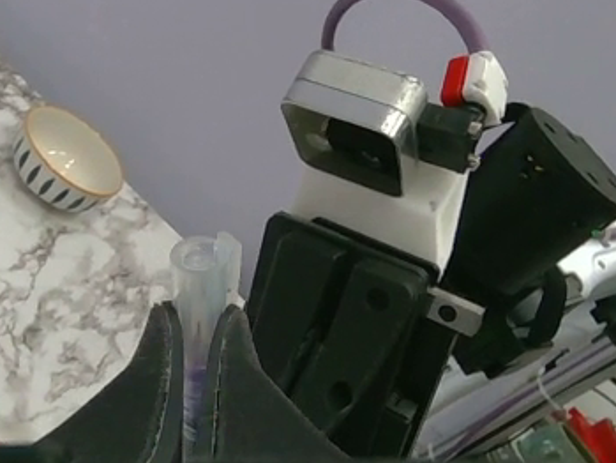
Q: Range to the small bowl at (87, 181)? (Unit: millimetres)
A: 693 millimetres.
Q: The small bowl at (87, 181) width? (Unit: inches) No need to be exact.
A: 4 inches.
